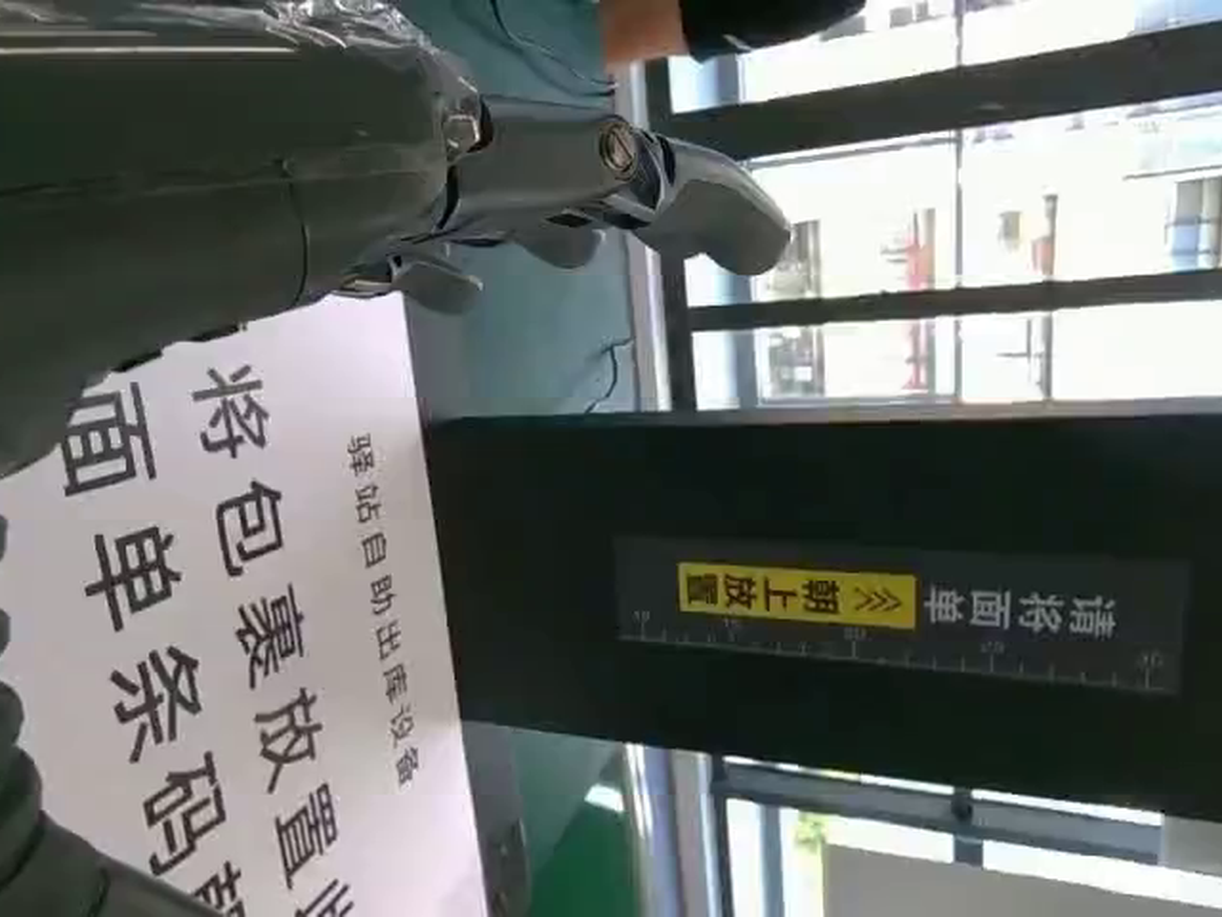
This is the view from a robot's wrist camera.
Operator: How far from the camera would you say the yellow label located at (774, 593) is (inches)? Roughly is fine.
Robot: 11 inches
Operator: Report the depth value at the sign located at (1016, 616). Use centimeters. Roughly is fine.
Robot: 25 centimeters
